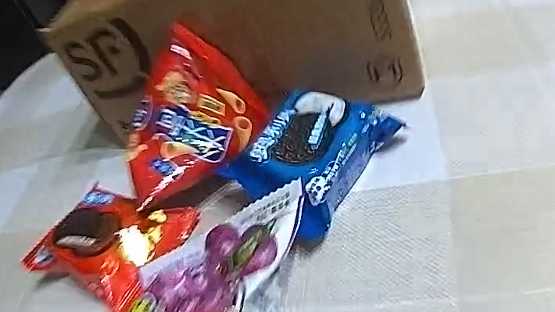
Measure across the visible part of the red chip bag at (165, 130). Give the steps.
Physical size: about 7.9 cm
Endpoints: (130, 166), (231, 64)
Apparent size = sqrt((231 - 130)^2 + (166 - 64)^2) = 144 px
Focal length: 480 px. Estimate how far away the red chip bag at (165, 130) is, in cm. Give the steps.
Distance from the camera = focal length * physical size / apparent size = 480 * 7.9 / 144 = 26.3 cm
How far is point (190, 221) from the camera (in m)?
0.258
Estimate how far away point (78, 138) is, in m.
0.415
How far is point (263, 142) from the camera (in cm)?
23.9
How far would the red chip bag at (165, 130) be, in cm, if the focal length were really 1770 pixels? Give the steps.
Distance from the camera = focal length * physical size / apparent size = 1770 * 7.9 / 144 = 97.1 cm
